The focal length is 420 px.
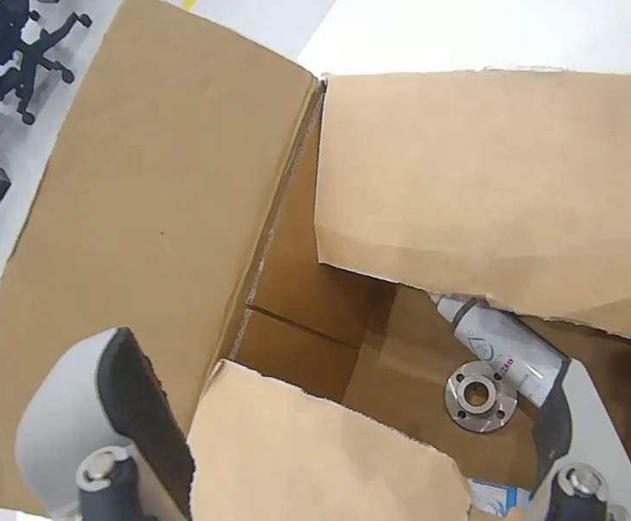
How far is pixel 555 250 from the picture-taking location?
0.199 meters

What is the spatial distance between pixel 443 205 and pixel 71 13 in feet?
10.129

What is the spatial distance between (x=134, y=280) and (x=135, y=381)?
0.176 meters

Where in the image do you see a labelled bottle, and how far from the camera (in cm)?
[501, 351], 27.2 cm

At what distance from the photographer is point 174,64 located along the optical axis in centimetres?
26.3

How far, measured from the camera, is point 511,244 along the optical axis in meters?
0.212

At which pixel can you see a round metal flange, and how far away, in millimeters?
[476, 397], 305 millimeters

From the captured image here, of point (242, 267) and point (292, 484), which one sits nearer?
point (292, 484)

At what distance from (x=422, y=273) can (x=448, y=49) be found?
31.0 centimetres

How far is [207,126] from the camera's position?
268mm

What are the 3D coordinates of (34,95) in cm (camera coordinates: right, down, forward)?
(-164.2, -95.2, 268.9)

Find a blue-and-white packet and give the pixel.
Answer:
(497, 499)

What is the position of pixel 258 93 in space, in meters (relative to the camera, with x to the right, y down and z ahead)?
(-0.033, -0.098, 0.272)

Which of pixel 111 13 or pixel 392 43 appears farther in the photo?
pixel 111 13

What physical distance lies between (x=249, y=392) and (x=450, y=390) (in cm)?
17.4

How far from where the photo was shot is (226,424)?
0.226m

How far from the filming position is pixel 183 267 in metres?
0.267

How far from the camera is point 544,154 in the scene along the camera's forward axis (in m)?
0.202

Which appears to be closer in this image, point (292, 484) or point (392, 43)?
point (292, 484)

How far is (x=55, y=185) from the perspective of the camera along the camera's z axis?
25.4 centimetres
